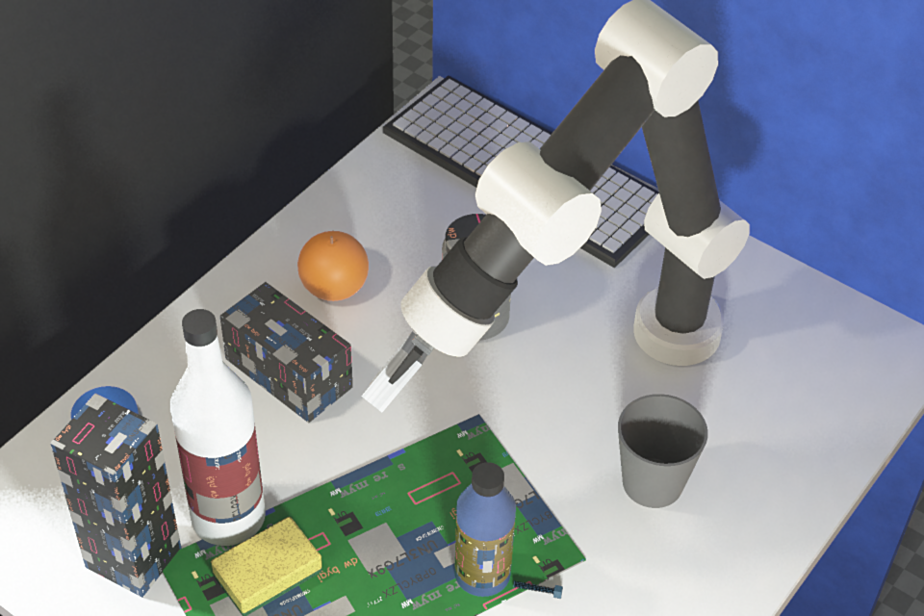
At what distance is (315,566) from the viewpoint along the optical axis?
1611 mm

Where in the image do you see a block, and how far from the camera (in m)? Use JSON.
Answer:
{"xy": [380, 383], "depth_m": 1.487}

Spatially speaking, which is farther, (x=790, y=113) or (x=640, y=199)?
(x=640, y=199)

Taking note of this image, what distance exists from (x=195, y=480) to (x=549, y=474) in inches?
14.83

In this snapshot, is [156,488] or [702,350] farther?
[702,350]

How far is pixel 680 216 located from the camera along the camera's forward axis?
1.646m

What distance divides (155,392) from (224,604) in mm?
284

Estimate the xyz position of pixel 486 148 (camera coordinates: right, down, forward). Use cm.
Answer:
(3.0, -19.6, 201.7)

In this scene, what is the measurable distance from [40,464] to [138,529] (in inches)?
8.79

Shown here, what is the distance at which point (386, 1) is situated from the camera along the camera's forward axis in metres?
2.118

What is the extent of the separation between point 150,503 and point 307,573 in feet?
0.574

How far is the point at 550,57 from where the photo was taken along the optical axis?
1978mm

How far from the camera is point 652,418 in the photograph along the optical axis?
5.541ft

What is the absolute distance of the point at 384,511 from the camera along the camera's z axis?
1.677 meters

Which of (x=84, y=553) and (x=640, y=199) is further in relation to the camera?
(x=640, y=199)

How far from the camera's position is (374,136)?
205.3 centimetres

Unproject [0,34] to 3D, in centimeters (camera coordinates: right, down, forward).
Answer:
(-44.2, -26.2, 156.5)

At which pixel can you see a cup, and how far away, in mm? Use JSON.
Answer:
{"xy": [659, 441], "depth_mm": 1710}

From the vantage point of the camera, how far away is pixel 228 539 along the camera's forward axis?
163.7cm
